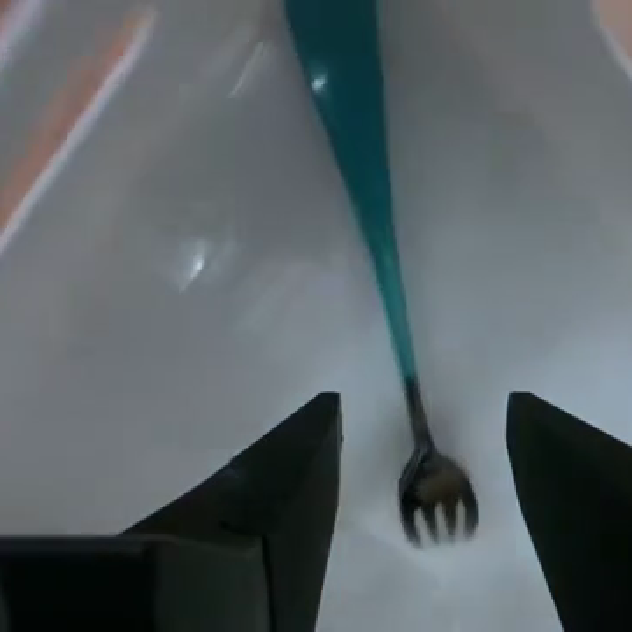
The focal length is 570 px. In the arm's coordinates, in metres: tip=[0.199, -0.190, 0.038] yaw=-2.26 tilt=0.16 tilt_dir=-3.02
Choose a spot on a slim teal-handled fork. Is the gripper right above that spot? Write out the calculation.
Slim teal-handled fork: at (334, 32)
Spot straight below the gripper: (396, 310)
Offset right in the image ≈ -0.014 m
Offset up in the image ≈ 0.067 m
Image right, in the arm's axes = (cos(yaw), sin(yaw)) = (cos(-2.26), sin(-2.26)) = (-0.636, -0.772)
Image up, in the arm's axes = (-sin(yaw), cos(yaw)) = (0.772, -0.636)
Move = offset right × image right + offset up × image up = -0.014 × (-0.636, -0.772) + 0.067 × (0.772, -0.636) = (0.061, -0.032) m
New position = tip + move = (0.199, -0.190) + (0.061, -0.032) = (0.260, -0.222) m
Distance to move = √(0.061² + (-0.032)²) = 0.069 m
Lined up (within 0.02 m)? 0.069 ≥ 0.02, so no
